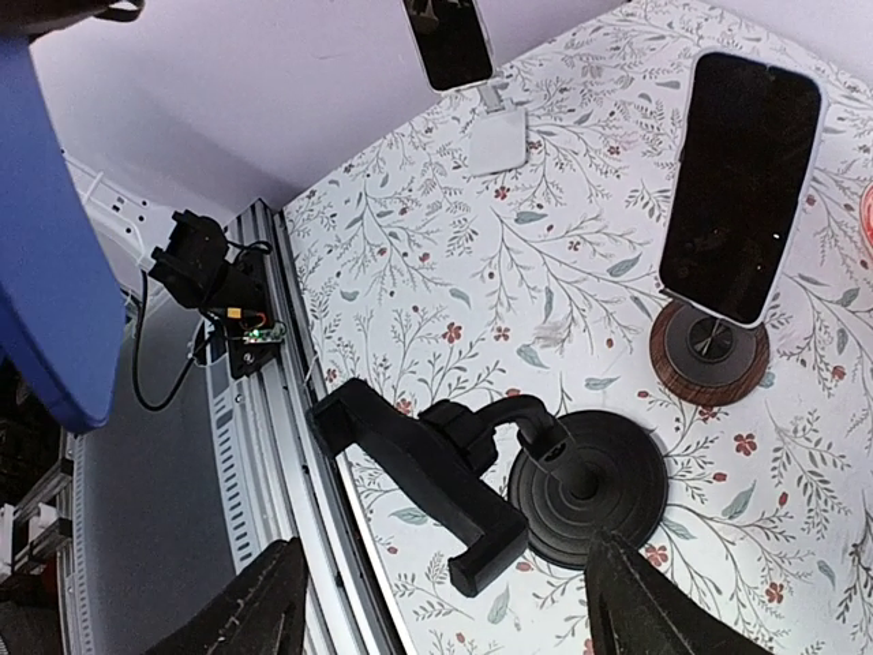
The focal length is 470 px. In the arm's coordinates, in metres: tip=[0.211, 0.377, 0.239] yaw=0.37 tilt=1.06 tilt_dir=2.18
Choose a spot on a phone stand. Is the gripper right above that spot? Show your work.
Phone stand: at (711, 360)
Spot straight below the gripper: (470, 565)
Offset right in the picture ≈ 0.114 m
Offset up in the picture ≈ 0.124 m
Picture right, in the arm's axes = (cos(yaw), sin(yaw)) = (cos(0.37), sin(0.37)) = (0.932, 0.362)
Picture up, in the arm's axes = (-sin(yaw), cos(yaw)) = (-0.362, 0.932)
Move = offset right × picture right + offset up × picture up = 0.114 × (0.932, 0.362) + 0.124 × (-0.362, 0.932) = (0.061, 0.157) m
Target = tip + move = (0.211, 0.377) + (0.061, 0.157) = (0.272, 0.534) m
Length of the move = √(0.061² + 0.157²) = 0.168 m
Lined up (within 0.02 m)? 0.168 ≥ 0.02, so no
